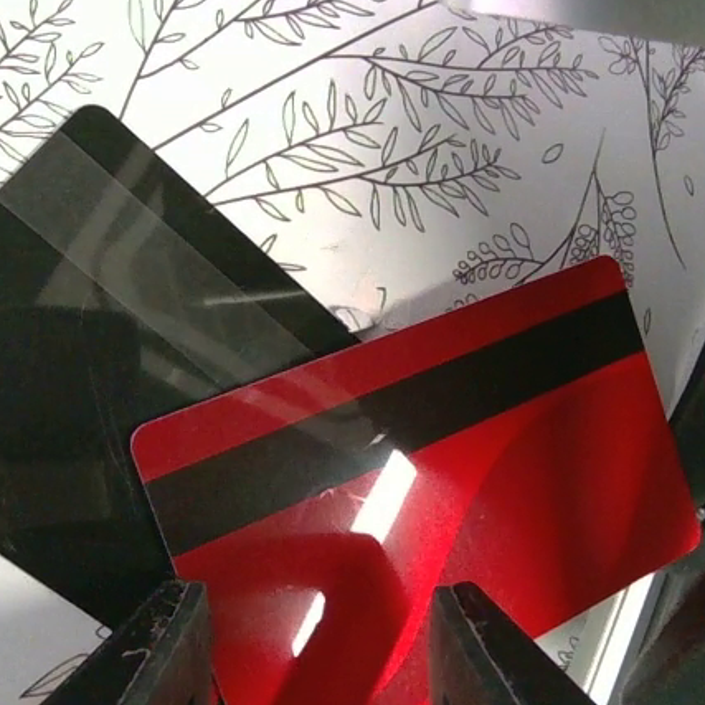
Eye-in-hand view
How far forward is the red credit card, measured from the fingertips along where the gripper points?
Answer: About 2.2 cm.
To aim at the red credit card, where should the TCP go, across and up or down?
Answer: 1.9 cm right and 1.2 cm up.
